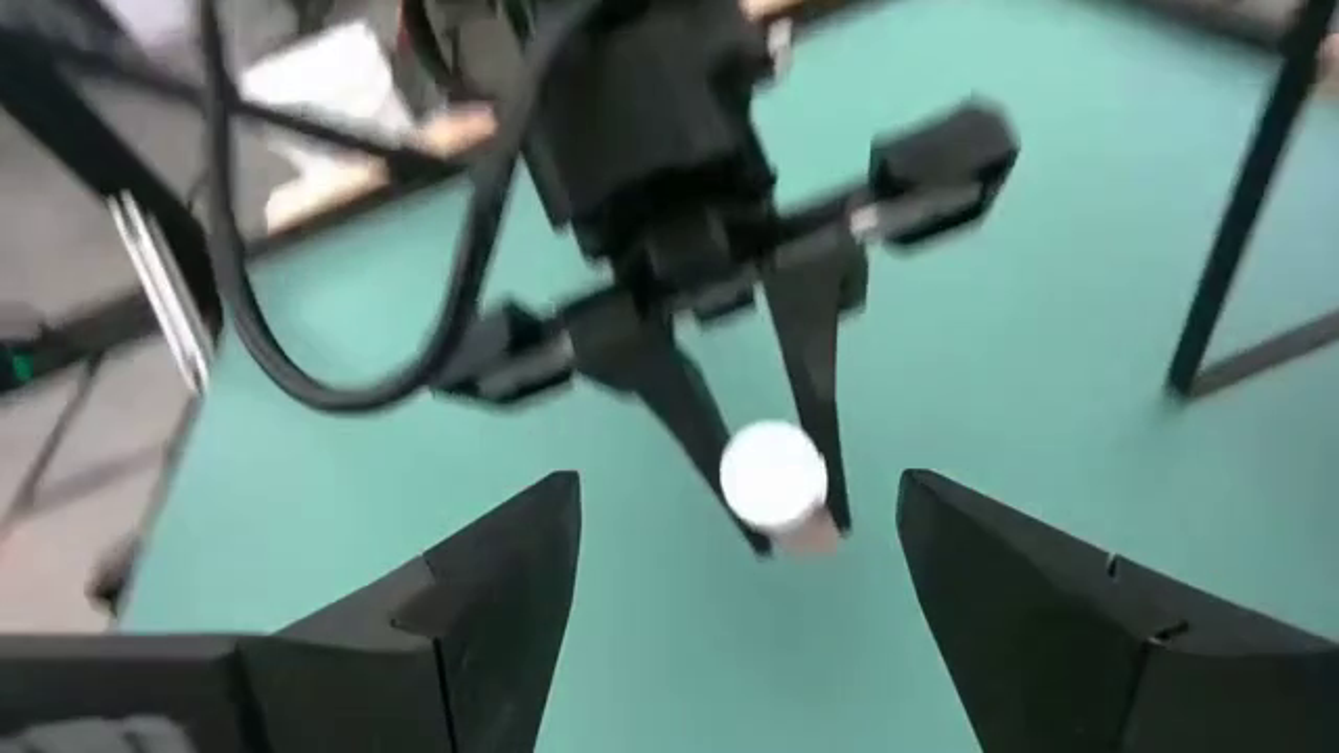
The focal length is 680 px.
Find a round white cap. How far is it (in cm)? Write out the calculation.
Position in the image: (775, 469)
Edges: (742, 431), (802, 522)
Apparent size = sqrt((802 - 742)^2 + (522 - 431)^2) = 109 px
Actual size: about 2.8 cm
Distance from the camera = focal length * actual size / apparent size = 680 * 2.8 / 109 = 17.5 cm
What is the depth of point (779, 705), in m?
0.24
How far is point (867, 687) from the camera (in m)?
0.24
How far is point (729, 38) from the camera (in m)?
0.15
